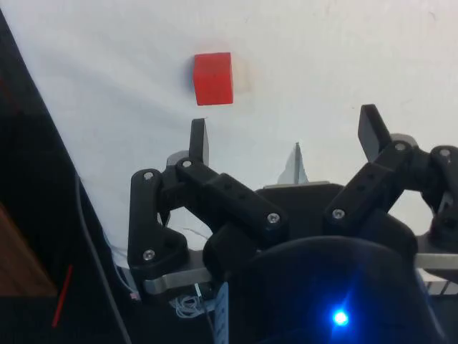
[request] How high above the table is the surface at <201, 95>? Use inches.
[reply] 2.0
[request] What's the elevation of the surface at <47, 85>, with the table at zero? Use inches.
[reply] 0.0
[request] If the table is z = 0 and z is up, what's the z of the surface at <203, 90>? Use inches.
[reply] 2.0
